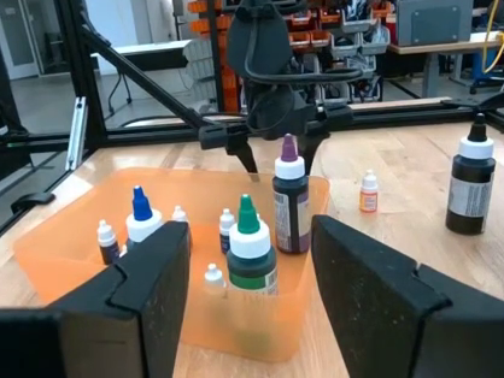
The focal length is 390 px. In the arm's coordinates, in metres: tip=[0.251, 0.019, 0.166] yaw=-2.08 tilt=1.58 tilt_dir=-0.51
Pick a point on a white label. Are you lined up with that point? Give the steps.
White label: pixel (470, 193)
Going straight down, the gripper lands: below the image
Offset right in the image ~ 0.226 m
Offset up in the image ~ 0.248 m
Image right, in the arm's axes = (cos(yaw), sin(yaw)) = (cos(-2.08), sin(-2.08)) = (-0.487, -0.873)
Image up, in the arm's axes = (-sin(yaw), cos(yaw)) = (0.873, -0.487)
Move = offset right * image right + offset up * image up = 0.226 * (-0.487, -0.873) + 0.248 * (0.873, -0.487) = (0.106, -0.318) m
Goal = tip + move = (0.251, 0.019) + (0.106, -0.318) = (0.357, -0.299) m
Distance to move = sqrt(0.106**2 + (-0.318)**2) = 0.335 m
Lined up (within 0.02 m)? 0.335 >= 0.02, so no
